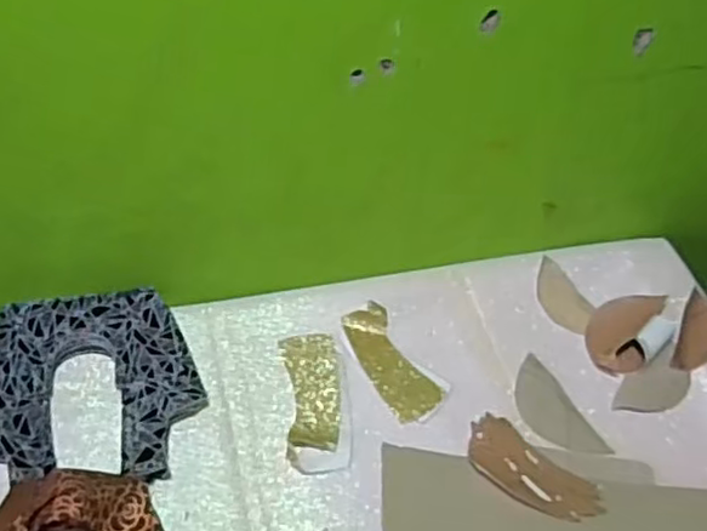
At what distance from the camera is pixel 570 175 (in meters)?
0.80

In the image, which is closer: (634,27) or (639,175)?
(634,27)

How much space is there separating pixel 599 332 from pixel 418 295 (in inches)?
7.16

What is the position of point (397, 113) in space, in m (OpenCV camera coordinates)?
(0.037, -0.134, 0.672)

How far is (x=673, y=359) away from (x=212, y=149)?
0.49 metres

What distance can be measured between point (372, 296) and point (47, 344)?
0.32m

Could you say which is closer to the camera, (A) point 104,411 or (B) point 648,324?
(A) point 104,411

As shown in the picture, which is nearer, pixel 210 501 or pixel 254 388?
pixel 210 501

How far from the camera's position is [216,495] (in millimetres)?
665

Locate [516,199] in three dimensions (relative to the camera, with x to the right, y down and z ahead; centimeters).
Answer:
(16.3, -6.9, 79.7)

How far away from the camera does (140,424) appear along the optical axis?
0.66 metres

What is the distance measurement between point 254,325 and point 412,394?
17.0cm

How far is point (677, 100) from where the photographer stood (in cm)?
76.1

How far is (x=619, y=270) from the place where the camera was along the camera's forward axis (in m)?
0.86

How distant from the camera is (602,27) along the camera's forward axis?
0.66m

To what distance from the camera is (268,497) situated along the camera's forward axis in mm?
668

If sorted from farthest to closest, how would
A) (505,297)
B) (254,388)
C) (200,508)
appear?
(505,297) → (254,388) → (200,508)

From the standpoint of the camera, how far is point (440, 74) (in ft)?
2.14

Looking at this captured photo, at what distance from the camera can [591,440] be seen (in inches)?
29.11

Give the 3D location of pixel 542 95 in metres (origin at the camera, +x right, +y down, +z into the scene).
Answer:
(0.168, -0.154, 0.698)

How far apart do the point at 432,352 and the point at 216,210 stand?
0.26m

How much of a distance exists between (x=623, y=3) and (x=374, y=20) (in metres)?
0.22

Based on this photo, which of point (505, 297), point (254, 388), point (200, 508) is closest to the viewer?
point (200, 508)
